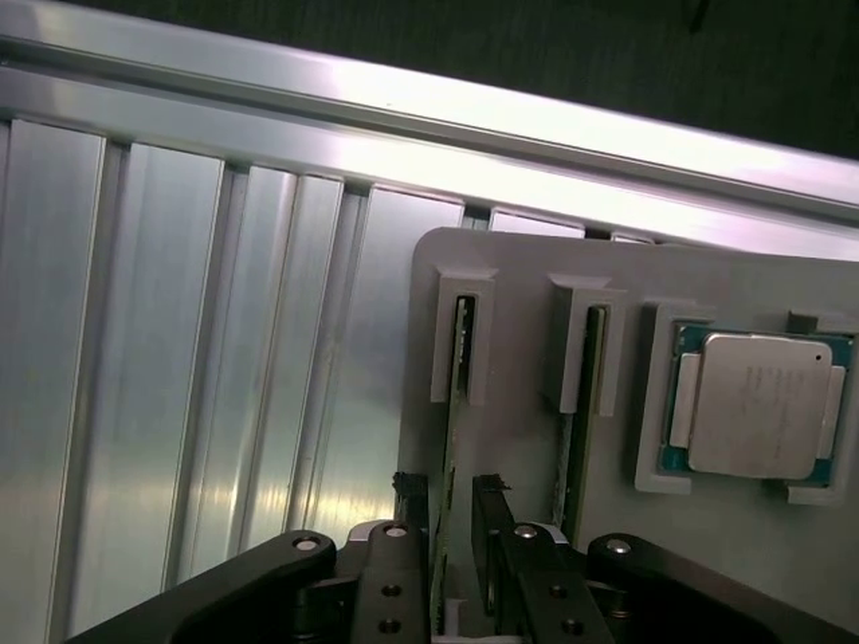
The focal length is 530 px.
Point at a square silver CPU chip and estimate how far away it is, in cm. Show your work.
Position in the image: (761, 383)
Opposite edges: (751, 476), (768, 337)
Apparent size = sqrt((768 - 751)^2 + (476 - 337)^2) = 140 px
Real size: about 4.2 cm
Distance = focal length * real size / apparent size = 530 * 4.2 / 140 = 15.9 cm
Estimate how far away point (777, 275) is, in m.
0.16
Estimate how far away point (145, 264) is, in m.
0.17
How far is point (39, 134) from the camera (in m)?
0.17
